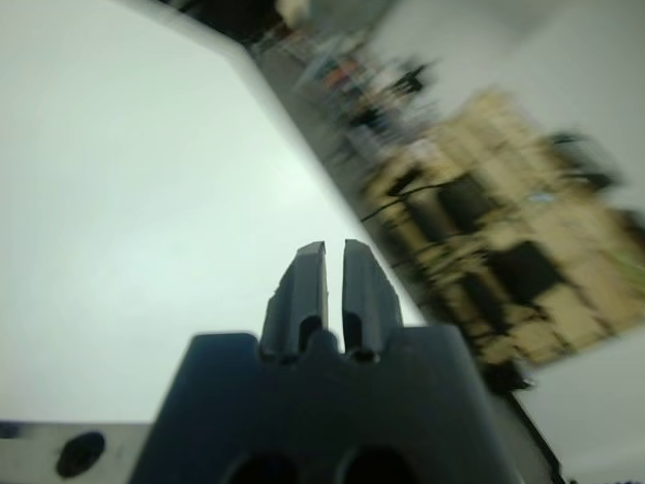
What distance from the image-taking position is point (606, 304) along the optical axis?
2.052 metres

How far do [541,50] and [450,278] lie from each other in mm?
2163

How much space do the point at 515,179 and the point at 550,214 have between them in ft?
1.337

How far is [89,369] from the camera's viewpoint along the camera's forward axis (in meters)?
0.209

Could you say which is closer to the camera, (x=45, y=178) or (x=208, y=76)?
(x=45, y=178)

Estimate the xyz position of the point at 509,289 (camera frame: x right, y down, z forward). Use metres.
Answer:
(1.439, 0.362, 2.298)

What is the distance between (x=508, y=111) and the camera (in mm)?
2720

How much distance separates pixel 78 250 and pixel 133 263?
0.136 feet

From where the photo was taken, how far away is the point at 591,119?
242.0 centimetres

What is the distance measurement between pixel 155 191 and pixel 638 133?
3.308m

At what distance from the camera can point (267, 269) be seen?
0.395 metres

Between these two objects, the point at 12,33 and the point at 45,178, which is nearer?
the point at 45,178

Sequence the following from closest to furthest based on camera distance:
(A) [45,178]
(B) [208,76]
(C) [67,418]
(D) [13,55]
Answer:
(C) [67,418] < (A) [45,178] < (D) [13,55] < (B) [208,76]

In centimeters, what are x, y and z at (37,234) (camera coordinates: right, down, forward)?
(-22.4, -0.6, 24.6)

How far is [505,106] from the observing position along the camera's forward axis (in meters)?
2.733

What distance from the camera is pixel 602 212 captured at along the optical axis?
2.226 metres

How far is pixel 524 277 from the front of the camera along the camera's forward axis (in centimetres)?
222.7

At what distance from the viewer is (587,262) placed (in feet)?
7.256

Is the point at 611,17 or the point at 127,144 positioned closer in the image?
the point at 127,144

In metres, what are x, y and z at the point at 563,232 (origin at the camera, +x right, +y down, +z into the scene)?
(1.893, -0.078, 2.339)

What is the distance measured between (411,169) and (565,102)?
1335mm

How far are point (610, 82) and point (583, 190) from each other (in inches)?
36.12

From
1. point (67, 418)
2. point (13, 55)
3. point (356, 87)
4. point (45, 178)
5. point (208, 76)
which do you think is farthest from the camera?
point (356, 87)
